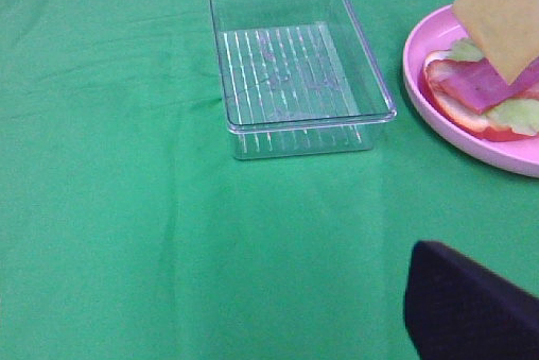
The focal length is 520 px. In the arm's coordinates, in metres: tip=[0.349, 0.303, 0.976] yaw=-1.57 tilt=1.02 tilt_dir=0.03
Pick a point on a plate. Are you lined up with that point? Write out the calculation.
Plate: at (518, 156)
Going straight down, the gripper lands: below the image
Offset right in the image ≈ 0.239 m
Offset up in the image ≈ 0.189 m
Image right, in the arm's axes = (cos(yaw), sin(yaw)) = (cos(-1.57), sin(-1.57)) = (0.001, -1.000)
Image up, in the arm's axes = (-sin(yaw), cos(yaw)) = (1.000, 0.001)
Move = offset right × image right + offset up × image up = 0.239 × (0.001, -1.000) + 0.189 × (1.000, 0.001) = (0.189, -0.239) m
New position = tip + move = (0.349, 0.303) + (0.189, -0.239) = (0.538, 0.064) m
Length of the move = √(0.189² + (-0.239)²) = 0.305 m
Lined up (within 0.02 m)? 0.305 ≥ 0.02, so no
